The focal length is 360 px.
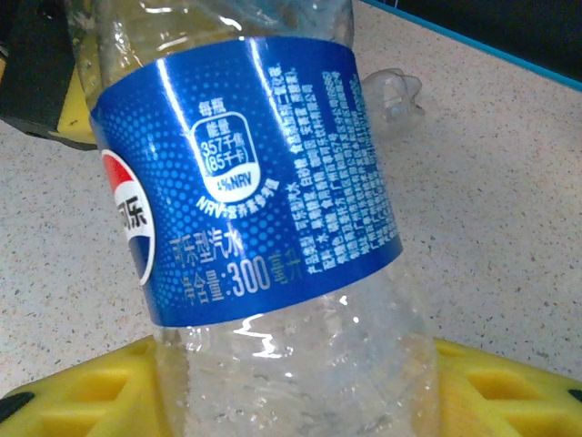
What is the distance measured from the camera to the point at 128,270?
0.29 m

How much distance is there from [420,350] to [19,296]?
31.9cm

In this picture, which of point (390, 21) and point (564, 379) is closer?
point (564, 379)

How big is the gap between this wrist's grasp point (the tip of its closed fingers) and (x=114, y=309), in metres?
0.23

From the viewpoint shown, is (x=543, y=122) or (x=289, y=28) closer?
(x=289, y=28)

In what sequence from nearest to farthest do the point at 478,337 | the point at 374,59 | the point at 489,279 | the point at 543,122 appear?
the point at 478,337 → the point at 489,279 → the point at 543,122 → the point at 374,59

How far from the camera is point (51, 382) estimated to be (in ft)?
0.22

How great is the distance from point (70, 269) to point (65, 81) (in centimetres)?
23.6

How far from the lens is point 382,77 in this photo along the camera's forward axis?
12.00 inches

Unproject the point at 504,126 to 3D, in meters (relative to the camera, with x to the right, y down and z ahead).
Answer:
(0.212, -0.096, 0.352)

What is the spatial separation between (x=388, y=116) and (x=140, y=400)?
0.969 ft

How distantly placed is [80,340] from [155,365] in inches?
9.16

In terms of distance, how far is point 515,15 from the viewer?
0.40 m

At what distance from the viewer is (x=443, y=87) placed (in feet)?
1.26

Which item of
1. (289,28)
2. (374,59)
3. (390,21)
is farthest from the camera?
(390,21)

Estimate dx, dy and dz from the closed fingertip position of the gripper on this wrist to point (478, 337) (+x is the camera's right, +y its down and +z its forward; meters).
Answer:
(0.131, 0.047, 0.157)

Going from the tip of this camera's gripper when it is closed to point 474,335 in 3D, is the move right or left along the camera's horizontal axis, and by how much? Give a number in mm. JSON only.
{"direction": "right", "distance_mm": 128}

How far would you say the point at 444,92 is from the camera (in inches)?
14.94

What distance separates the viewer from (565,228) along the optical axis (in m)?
0.29

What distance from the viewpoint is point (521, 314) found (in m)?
0.26

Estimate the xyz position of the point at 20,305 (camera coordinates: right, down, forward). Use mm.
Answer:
(-211, 65, 274)

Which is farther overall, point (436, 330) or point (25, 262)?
point (25, 262)

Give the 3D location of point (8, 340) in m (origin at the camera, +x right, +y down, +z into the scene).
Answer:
(-0.210, 0.087, 0.260)

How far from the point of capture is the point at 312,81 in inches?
2.23

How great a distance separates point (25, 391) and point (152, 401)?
0.074 ft

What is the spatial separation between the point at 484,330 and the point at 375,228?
24.0cm

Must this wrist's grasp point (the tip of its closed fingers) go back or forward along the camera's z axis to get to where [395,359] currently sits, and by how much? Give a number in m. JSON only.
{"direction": "back", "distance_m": 0.031}
